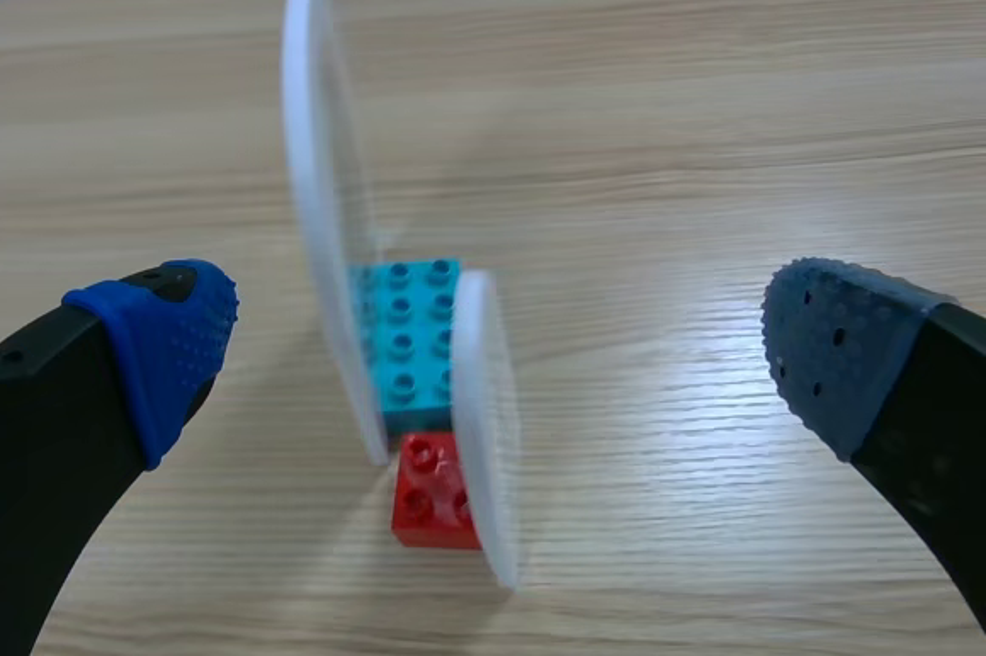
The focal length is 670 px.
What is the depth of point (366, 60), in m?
0.39
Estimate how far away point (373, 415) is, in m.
0.22
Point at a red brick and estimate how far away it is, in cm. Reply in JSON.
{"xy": [436, 497], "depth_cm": 20.8}
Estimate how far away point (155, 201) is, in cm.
33.2
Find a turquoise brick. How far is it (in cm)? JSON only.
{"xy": [410, 335], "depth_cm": 24.4}
